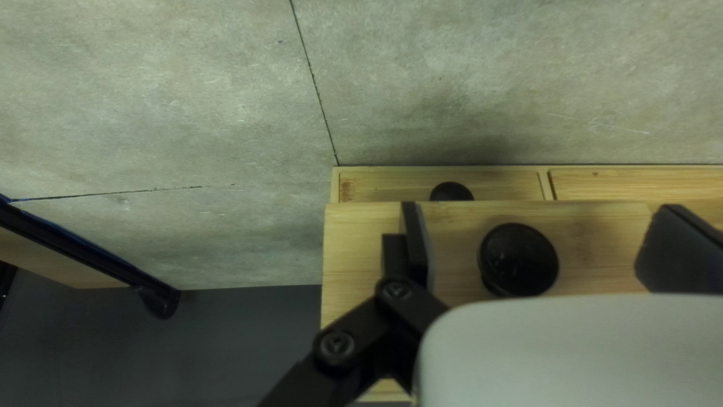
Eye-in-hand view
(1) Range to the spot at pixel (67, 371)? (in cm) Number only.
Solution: 63.4
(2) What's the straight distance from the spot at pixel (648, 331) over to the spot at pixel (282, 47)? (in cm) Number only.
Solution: 20.3
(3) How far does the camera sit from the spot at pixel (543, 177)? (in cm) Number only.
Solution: 31.3
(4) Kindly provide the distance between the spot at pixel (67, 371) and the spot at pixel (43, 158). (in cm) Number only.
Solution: 49.2
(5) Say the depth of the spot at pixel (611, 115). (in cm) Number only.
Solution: 27.1
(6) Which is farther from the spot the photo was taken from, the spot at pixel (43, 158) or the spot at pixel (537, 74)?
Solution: spot at pixel (43, 158)
